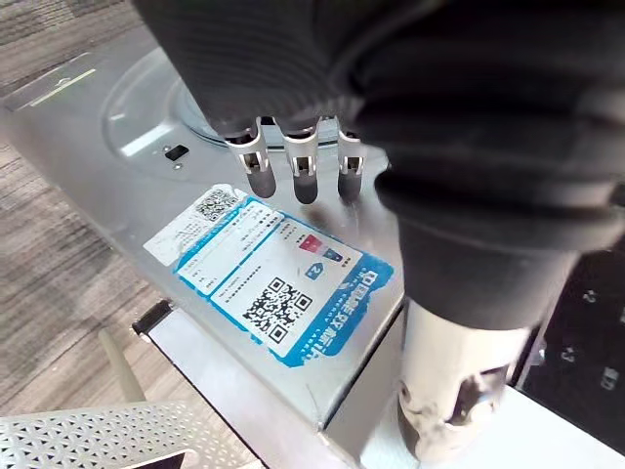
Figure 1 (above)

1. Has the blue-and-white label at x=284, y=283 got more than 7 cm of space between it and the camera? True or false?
true
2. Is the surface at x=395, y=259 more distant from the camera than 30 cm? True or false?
false
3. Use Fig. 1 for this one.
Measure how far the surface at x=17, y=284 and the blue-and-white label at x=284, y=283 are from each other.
about 65.1 cm
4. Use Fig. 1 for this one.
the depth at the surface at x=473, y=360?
about 6.4 cm
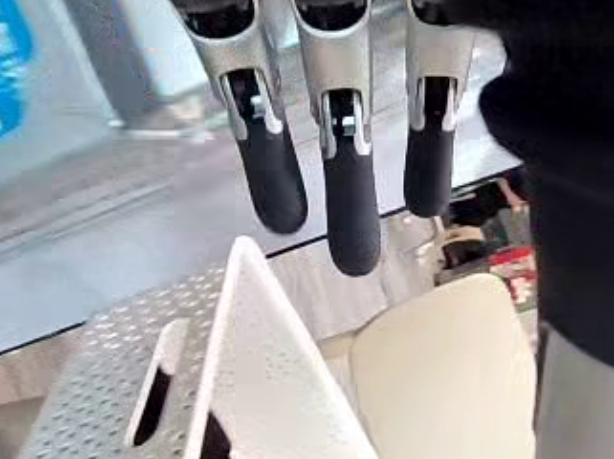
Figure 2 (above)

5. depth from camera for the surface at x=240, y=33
about 13.1 cm
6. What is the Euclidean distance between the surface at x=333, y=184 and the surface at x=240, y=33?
about 4.1 cm
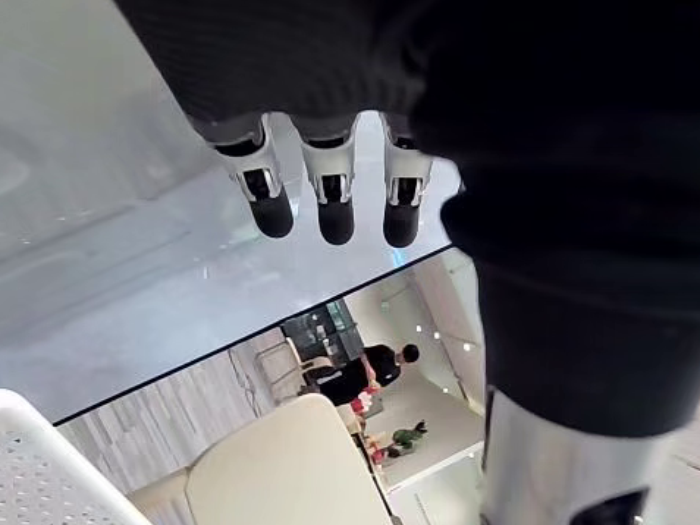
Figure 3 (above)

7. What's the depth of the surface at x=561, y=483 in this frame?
about 6.3 cm
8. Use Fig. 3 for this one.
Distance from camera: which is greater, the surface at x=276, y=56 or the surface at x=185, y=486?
the surface at x=185, y=486
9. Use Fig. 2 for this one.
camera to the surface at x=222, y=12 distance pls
about 12.6 cm
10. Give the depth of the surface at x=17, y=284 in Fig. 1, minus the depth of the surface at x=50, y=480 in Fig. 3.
20.3 cm
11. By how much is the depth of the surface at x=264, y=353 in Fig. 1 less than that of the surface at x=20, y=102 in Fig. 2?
2.4 cm
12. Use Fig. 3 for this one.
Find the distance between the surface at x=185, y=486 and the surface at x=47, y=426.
about 14.7 cm
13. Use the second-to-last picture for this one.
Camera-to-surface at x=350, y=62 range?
about 13.6 cm
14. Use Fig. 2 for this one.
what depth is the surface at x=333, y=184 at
about 14.2 cm
